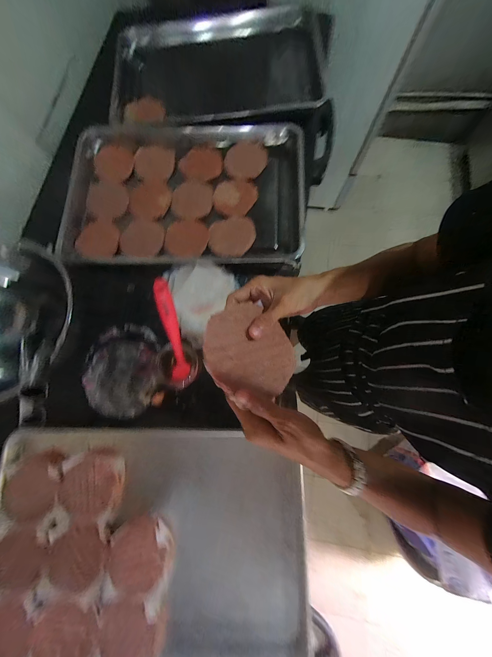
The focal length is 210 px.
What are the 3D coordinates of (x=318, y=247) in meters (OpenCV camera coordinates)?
(0.622, -0.696, 1.778)

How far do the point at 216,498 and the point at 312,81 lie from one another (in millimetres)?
1247

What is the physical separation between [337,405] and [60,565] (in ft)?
2.008

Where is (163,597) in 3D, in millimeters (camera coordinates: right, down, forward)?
(-151, 492, 378)

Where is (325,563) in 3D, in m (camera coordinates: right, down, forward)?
(0.453, 1.341, 1.184)

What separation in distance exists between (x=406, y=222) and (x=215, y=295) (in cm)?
191.0

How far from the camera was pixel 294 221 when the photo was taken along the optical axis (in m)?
0.525

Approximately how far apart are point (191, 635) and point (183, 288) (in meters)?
0.656

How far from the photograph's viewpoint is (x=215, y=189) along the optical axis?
1.745ft

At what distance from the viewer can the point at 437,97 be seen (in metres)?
1.286

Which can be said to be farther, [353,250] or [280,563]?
[353,250]

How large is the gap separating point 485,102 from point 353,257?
3.602ft

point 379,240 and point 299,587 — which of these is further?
point 379,240

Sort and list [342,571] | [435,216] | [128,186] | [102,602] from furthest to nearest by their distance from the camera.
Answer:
[435,216] → [342,571] → [128,186] → [102,602]

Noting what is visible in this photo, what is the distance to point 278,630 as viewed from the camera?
378mm

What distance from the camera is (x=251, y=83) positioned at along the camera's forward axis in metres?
0.771

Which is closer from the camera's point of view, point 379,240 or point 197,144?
point 197,144

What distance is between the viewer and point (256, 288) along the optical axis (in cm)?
25.9

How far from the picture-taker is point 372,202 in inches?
61.33

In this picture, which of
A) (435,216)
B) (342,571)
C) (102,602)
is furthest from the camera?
(435,216)

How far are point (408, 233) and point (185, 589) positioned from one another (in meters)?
2.290

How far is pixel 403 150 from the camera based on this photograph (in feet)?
4.687

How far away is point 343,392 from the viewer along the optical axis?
42.9 cm
